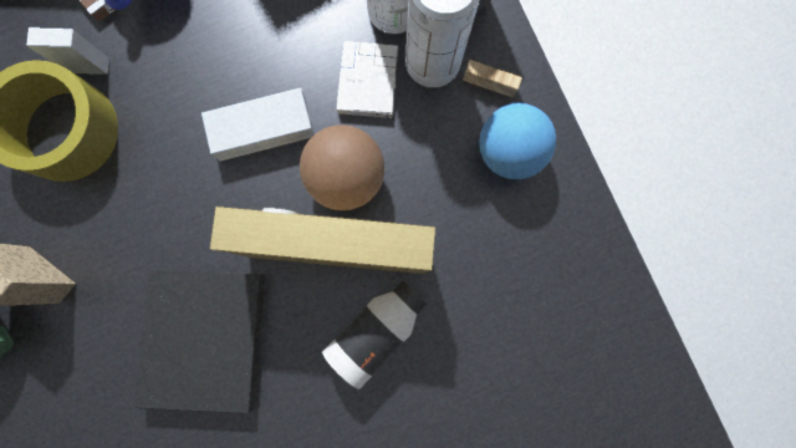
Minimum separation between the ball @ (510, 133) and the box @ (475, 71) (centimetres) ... 2
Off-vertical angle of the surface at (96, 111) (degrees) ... 0
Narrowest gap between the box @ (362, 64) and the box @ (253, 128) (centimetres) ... 3
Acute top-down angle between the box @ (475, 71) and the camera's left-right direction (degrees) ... 20
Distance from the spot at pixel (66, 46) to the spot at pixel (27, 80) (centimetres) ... 5
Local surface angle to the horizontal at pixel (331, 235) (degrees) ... 0
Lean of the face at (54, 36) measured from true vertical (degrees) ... 90
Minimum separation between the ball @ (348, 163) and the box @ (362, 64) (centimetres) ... 3
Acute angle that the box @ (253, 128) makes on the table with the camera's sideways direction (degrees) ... 15
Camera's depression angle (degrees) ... 83
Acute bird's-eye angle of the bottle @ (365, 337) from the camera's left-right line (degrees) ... 46
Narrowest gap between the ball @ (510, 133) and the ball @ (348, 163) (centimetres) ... 9
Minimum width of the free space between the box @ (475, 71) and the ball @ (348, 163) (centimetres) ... 11
